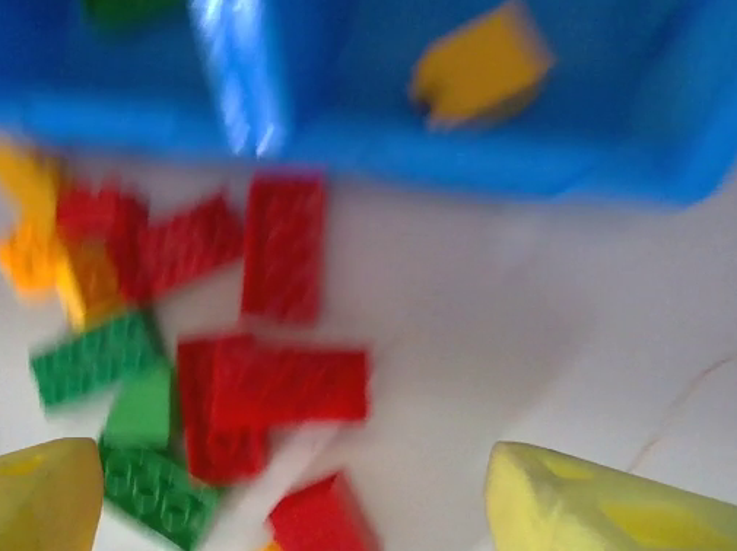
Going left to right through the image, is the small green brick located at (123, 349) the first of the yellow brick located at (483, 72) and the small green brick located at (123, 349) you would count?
yes
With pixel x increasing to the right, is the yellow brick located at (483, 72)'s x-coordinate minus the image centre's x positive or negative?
positive
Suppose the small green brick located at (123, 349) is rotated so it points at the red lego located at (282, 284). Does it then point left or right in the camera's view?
right
